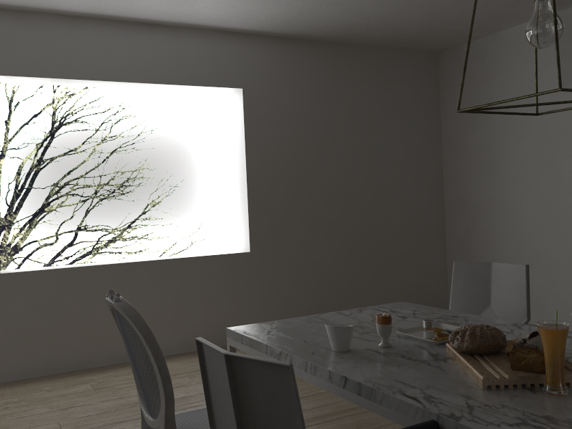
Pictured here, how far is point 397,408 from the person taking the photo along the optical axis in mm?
1437

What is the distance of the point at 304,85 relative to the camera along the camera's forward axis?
490 cm

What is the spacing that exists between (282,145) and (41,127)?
1.80 meters

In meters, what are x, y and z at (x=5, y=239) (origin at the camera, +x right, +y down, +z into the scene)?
(-1.96, 0.17, 4.21)

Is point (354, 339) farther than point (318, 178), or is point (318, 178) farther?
point (318, 178)

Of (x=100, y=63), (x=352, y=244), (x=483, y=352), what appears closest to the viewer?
(x=483, y=352)

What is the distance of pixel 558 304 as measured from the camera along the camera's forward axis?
4.61 metres

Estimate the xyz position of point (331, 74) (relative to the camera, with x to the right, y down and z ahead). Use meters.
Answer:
(0.38, -1.17, 5.03)

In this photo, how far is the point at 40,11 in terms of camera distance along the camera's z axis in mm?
3913

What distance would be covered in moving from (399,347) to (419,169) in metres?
3.76

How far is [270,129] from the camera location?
4.75m

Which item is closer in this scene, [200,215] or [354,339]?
[354,339]

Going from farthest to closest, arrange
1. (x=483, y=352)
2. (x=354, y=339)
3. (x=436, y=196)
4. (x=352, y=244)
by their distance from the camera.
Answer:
(x=436, y=196) → (x=352, y=244) → (x=354, y=339) → (x=483, y=352)

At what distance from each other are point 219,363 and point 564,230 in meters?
3.87

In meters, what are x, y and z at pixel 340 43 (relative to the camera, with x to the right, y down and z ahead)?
(0.46, -1.44, 5.08)

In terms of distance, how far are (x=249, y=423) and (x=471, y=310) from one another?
1767mm

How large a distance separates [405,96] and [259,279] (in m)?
2.14

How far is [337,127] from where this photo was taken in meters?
5.06

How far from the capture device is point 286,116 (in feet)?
15.8

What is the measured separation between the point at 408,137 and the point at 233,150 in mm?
1583

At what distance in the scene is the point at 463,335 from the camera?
1685mm

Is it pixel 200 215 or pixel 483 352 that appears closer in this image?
pixel 483 352

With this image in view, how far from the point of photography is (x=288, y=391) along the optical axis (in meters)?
1.21
